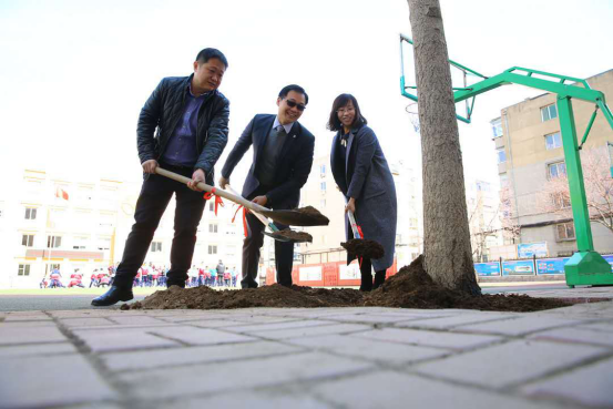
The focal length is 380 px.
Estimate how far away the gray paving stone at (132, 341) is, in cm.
108.0
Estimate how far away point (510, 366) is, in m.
0.766
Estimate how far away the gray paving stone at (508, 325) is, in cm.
120.6
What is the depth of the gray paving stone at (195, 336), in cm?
114.2
